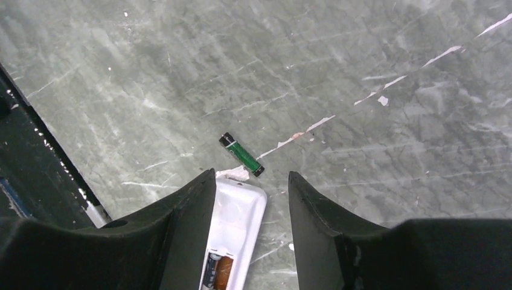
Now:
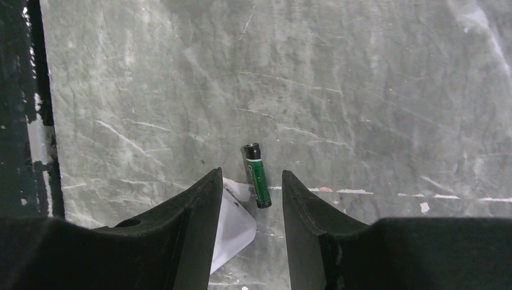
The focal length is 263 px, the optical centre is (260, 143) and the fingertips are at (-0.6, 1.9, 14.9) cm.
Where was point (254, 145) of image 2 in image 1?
[224, 135]
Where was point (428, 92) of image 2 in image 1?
[321, 16]
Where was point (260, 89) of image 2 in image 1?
[205, 95]
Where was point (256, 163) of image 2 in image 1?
[233, 145]
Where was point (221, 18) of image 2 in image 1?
[151, 67]
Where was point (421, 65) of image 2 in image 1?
[301, 1]
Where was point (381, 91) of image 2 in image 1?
[286, 39]
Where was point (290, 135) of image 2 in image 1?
[245, 112]
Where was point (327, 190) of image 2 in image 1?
[299, 135]
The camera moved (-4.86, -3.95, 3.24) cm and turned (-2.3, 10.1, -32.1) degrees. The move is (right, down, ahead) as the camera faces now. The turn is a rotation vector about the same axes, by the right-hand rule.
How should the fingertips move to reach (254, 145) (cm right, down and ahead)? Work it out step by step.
Match in image 1: (224, 135)
Lens distortion: small
With the camera's turn undone = (224, 135) rotated by (2.3, -10.1, 32.1) degrees = (191, 93)
Disparity in x = 191 − 254 = -63 px
Pixels from centre = 191 − 260 = -69 px
Depth = (focal length × move right − pixels from centre × move ahead) / disparity = (263 × (-4.86) − (-69) × 3.24) / (-63) = (-1278.18 − (-223.56)) / (-63) = -1054.62 / (-63) = 16.7 cm
Right of the camera = (x − centre x) × depth / focal length = (254 − 260) × 16.7 / 263 = -0.4 cm
Down from the camera = (y − centre y) × depth / focal length = (145 − 143) × 16.7 / 263 = 0.1 cm
From the fingertips = (right, down, depth) − fingertips = (-0.4, 0.1, 16.7) − (-0.6, 1.9, 14.9) = (0.2, -1.8, 1.8) cm
Would closing now pinch that exact spot? no
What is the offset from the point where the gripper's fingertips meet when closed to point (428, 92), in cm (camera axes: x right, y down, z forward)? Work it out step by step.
Match in image 1: (321, 16)
Lens distortion: small
With the camera's turn undone = (321, 16) rotated by (2.3, -10.1, 32.1) degrees = (335, 48)
Disparity in x = 335 − 428 = -93 px
Pixels from centre = 335 − 260 = 75 px
Depth = (focal length × move right − pixels from centre × move ahead) / disparity = (263 × (-4.86) − 75 × 3.24) / (-93) = (-1278.18 − 243) / (-93) = -1521.18 / (-93) = 16.4 cm
Right of the camera ≈ 10.7 cm
Down from the camera ≈ -3.2 cm
From the fingertips = (right, down, depth) − fingertips = (10.7, -3.2, 16.4) − (-0.6, 1.9, 14.9) = (11.3, -5.1, 1.5) cm
Would closing now pinch that exact spot? no
